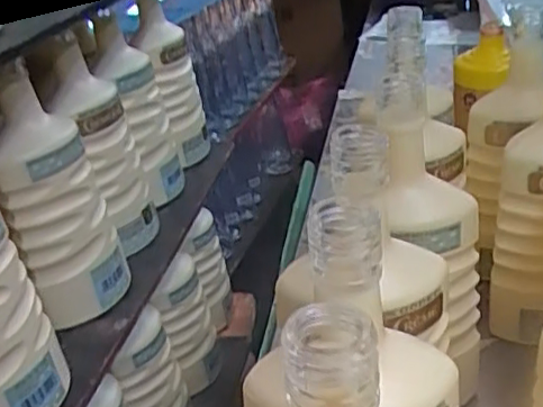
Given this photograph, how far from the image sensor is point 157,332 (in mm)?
791

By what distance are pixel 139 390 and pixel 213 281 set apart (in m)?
0.236

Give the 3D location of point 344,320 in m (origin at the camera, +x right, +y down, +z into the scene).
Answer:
(0.025, 0.040, 0.231)

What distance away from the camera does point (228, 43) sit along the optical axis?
109.1 centimetres

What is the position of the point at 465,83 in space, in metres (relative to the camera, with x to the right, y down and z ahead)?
(0.193, -0.119, 0.676)

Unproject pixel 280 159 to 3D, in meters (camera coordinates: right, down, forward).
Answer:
(0.018, -0.089, 1.381)

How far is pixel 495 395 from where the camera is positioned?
1.736 feet

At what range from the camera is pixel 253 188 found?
1.326 metres

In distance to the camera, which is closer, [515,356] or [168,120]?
[515,356]

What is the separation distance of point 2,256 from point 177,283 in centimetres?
37.8

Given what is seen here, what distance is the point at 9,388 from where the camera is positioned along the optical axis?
49.6 centimetres

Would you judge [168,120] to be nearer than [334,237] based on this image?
No

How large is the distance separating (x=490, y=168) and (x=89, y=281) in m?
0.367

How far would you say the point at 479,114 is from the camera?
0.595m

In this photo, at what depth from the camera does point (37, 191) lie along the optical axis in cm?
55.8

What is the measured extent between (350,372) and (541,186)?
344 mm

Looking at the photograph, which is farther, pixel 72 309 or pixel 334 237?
pixel 72 309

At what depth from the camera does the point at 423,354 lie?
32.6 centimetres

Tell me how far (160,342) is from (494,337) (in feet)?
1.239

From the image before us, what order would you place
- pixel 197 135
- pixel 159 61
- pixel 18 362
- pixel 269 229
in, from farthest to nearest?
pixel 269 229, pixel 197 135, pixel 159 61, pixel 18 362

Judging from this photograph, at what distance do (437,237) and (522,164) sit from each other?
0.120 meters

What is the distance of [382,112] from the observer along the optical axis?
1.427ft

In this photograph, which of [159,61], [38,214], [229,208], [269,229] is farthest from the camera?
[269,229]
